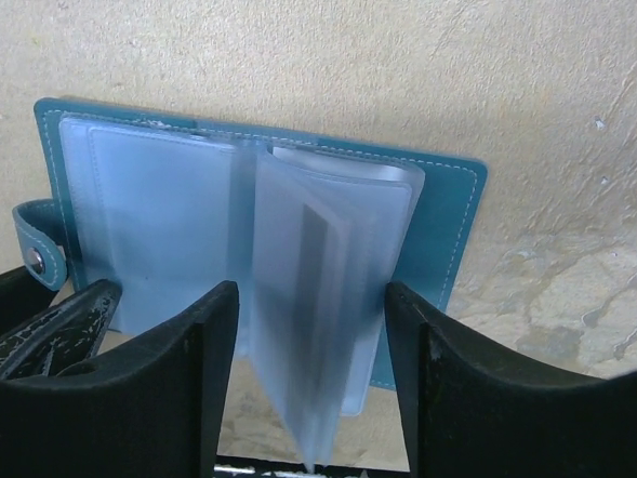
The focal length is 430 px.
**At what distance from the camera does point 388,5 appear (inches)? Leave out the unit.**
5

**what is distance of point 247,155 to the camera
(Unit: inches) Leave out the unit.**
6

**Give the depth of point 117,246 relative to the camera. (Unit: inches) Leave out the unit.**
7

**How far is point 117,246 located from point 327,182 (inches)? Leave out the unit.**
4

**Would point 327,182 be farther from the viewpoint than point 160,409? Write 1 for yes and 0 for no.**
1

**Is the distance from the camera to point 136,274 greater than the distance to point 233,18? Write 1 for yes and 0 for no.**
1

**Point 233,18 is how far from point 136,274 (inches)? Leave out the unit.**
4

